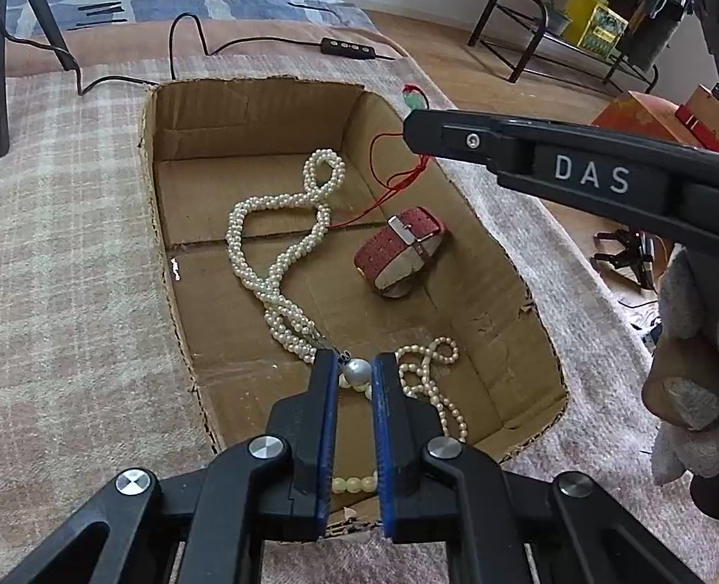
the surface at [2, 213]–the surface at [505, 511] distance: 30.4 cm
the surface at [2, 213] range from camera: 20.4 cm
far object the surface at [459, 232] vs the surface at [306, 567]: the surface at [459, 232]
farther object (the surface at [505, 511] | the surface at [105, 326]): the surface at [105, 326]
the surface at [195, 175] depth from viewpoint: 26.5 cm
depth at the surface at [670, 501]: 23.8 cm
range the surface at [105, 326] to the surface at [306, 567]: 15.5 cm
